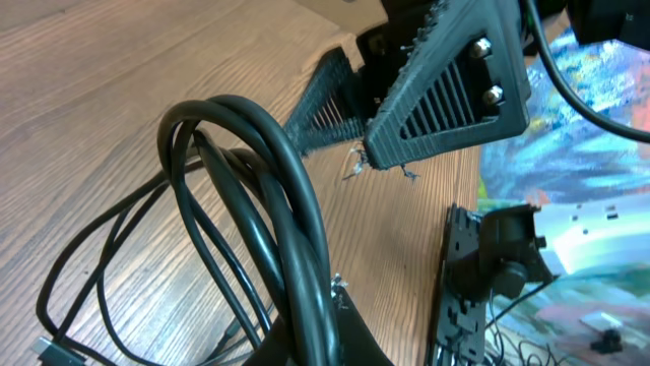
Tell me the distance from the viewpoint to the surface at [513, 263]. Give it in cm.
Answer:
35.2
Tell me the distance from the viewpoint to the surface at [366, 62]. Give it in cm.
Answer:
22.4
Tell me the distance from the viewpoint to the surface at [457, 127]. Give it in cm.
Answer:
13.9
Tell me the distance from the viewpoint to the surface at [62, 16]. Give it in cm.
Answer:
53.9
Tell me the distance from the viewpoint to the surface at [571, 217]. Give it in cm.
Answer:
33.6
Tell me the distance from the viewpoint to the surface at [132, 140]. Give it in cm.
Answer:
45.2
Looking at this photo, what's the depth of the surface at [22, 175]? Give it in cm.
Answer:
37.8
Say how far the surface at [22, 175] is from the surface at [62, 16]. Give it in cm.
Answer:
32.1
